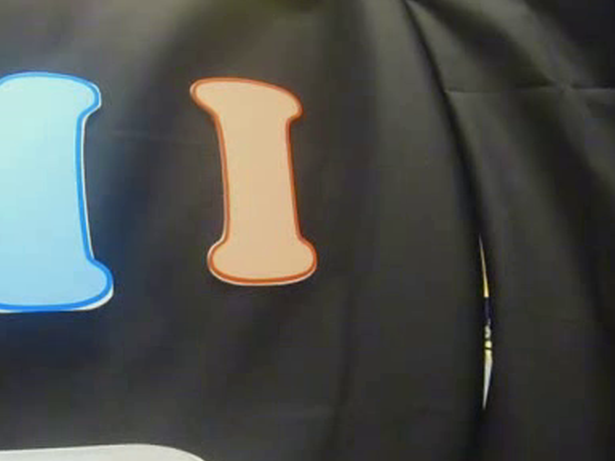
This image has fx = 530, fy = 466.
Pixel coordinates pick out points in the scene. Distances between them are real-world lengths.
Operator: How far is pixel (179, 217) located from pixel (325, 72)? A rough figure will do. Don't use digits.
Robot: Thirty-six centimetres.
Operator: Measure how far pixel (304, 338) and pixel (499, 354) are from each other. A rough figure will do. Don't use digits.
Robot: Thirty-four centimetres.
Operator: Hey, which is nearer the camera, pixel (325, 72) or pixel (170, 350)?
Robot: Pixel (170, 350).
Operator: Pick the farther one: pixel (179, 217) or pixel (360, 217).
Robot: Pixel (360, 217).
